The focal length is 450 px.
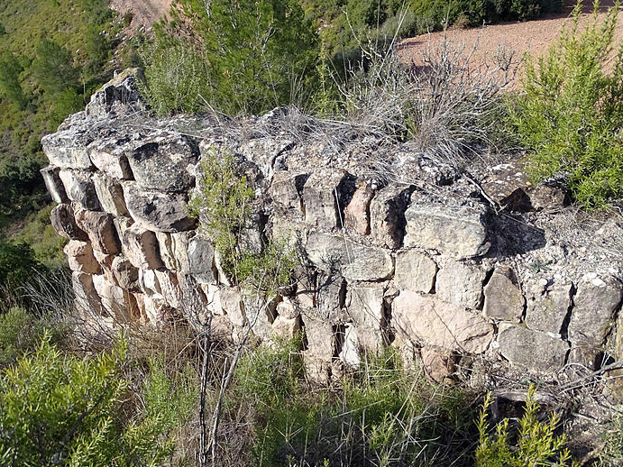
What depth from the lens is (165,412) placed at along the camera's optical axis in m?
2.08

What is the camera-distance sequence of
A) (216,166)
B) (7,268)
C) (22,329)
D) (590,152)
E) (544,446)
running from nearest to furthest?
(544,446) < (590,152) < (216,166) < (22,329) < (7,268)

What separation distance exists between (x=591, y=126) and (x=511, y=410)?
5.90 feet

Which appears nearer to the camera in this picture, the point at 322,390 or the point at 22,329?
the point at 322,390

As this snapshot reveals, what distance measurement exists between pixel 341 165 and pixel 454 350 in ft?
4.69

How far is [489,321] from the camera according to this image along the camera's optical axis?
2.67 metres

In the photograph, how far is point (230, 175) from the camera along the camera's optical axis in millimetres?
3170

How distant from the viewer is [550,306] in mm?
2451

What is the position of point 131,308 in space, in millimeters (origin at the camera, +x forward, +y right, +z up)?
(4334, -1702, -714)

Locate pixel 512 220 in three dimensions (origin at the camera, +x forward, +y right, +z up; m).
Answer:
(2.79, 1.25, 0.08)

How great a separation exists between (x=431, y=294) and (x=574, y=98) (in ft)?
4.91

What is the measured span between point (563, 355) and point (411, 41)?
11013 mm

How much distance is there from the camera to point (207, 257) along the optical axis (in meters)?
3.42

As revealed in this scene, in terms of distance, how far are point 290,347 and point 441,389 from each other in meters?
1.10

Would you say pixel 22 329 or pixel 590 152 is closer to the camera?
pixel 590 152

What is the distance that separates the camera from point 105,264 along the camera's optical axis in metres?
4.36

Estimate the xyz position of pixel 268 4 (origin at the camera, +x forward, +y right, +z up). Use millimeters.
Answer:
(5143, -477, 2549)

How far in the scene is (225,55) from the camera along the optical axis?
4.80 metres

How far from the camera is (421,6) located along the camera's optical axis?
12.6 metres

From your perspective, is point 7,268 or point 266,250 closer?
point 266,250

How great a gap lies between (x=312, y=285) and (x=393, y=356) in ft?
2.38

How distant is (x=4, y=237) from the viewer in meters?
11.5

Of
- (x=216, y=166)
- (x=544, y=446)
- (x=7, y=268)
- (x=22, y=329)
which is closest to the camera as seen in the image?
(x=544, y=446)
